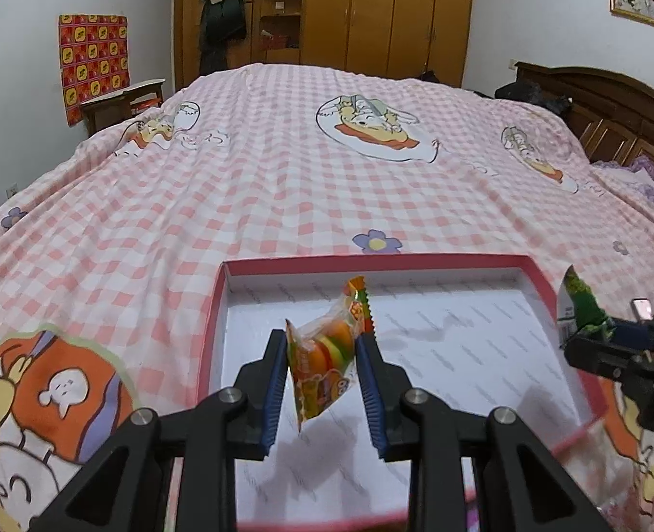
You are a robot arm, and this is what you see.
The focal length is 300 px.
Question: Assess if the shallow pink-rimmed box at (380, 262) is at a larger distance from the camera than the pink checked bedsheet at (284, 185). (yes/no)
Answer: no

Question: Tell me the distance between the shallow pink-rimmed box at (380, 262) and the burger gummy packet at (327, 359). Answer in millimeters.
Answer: Looks like 130 mm.

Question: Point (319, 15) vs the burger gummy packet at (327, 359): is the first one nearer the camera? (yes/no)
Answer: no

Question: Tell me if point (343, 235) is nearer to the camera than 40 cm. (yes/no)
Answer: yes

